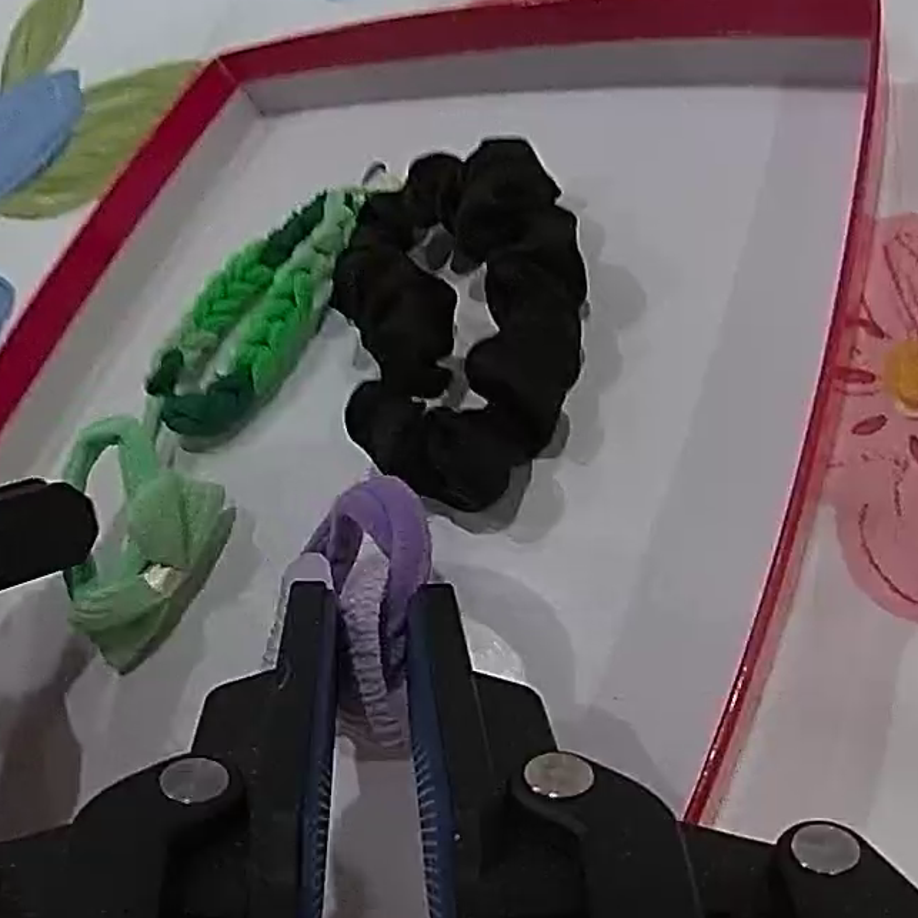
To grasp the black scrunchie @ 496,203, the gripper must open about 4 cm.
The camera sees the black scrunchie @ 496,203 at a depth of 18 cm.
